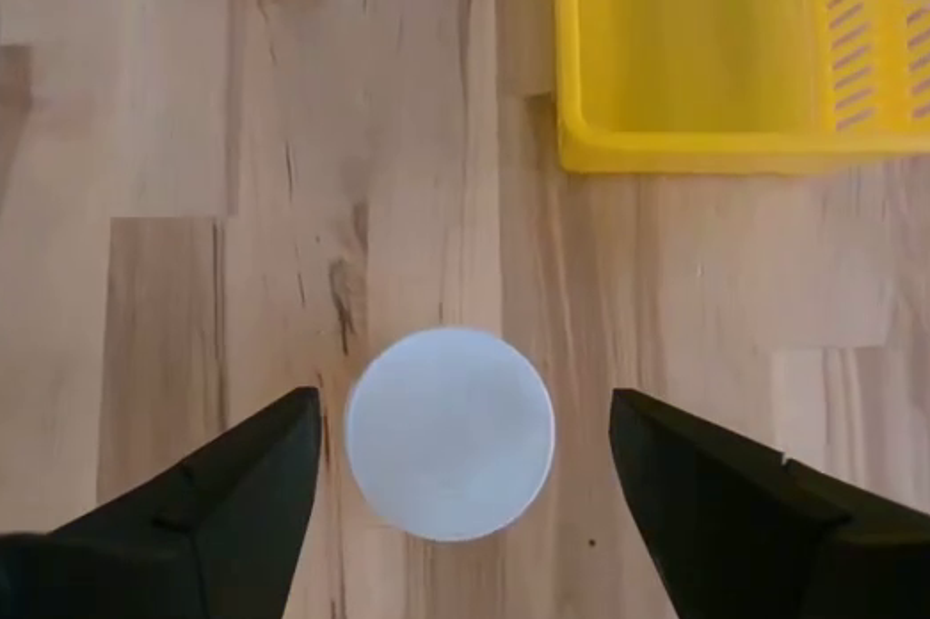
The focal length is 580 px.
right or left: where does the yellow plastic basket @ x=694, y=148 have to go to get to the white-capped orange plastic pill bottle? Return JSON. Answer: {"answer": "left"}
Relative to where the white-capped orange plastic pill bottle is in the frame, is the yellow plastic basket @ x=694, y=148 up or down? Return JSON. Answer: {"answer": "up"}
